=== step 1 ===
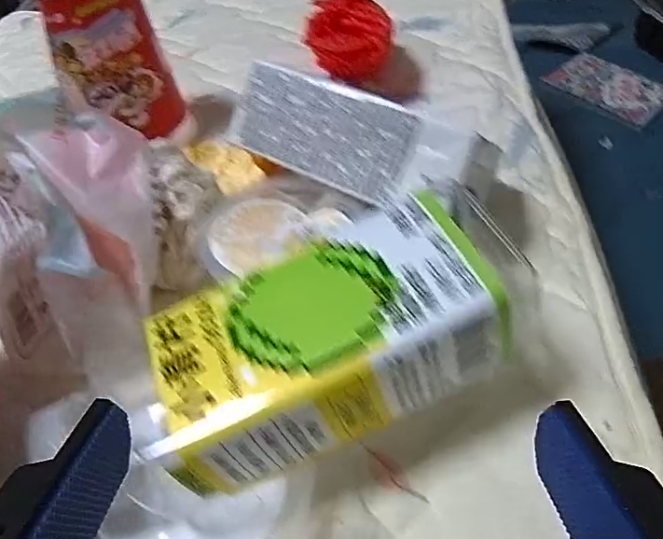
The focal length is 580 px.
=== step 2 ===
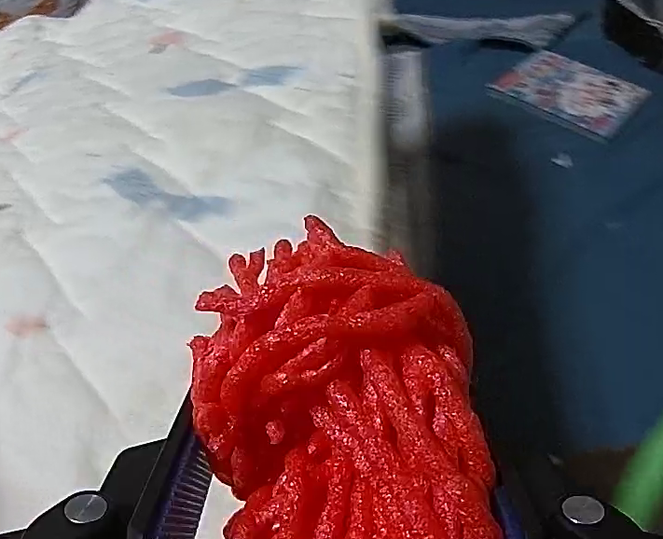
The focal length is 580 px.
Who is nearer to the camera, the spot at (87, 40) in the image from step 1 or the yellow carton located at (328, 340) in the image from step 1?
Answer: The yellow carton located at (328, 340) in the image from step 1.
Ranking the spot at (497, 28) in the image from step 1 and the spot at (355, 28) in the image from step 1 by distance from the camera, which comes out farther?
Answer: The spot at (497, 28) in the image from step 1.
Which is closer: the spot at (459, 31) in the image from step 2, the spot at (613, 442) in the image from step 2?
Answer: The spot at (613, 442) in the image from step 2.
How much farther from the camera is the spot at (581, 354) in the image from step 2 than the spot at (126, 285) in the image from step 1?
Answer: 30.9 centimetres.
